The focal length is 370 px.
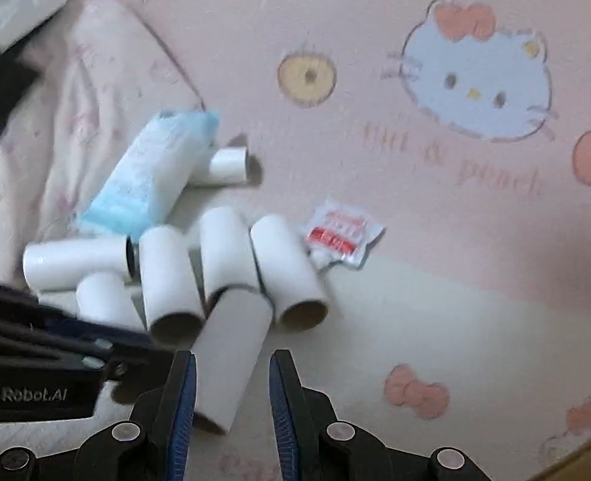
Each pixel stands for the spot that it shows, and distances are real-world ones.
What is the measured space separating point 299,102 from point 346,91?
0.186ft

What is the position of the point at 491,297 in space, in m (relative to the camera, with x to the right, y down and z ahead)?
(0.210, 0.055, 0.353)

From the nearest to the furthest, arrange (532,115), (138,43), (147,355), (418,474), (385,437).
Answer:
(418,474) → (147,355) → (385,437) → (532,115) → (138,43)

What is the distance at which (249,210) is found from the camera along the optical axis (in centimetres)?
40.9

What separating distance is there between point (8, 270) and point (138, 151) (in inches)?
7.13

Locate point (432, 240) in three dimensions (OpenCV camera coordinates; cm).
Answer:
(15.3, -0.2, 39.5)

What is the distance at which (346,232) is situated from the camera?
377 millimetres

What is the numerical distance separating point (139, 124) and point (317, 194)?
22.2 centimetres

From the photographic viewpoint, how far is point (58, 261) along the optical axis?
284mm

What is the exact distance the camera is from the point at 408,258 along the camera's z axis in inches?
14.93

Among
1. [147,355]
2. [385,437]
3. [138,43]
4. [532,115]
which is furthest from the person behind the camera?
[138,43]

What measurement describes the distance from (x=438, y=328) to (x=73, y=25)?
552 mm

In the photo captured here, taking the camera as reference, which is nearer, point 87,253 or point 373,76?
point 87,253

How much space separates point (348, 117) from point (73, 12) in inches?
15.33

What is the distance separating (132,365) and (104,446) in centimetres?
7.1

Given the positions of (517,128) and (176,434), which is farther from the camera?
(517,128)

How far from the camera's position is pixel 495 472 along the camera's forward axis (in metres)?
0.215

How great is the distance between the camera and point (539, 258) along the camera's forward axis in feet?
1.211

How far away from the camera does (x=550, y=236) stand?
0.363 metres

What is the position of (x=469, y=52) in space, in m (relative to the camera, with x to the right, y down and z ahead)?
(0.198, -0.203, 0.340)

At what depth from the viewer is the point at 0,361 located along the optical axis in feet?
0.223

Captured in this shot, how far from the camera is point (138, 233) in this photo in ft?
1.084

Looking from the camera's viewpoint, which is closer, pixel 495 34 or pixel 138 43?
pixel 495 34
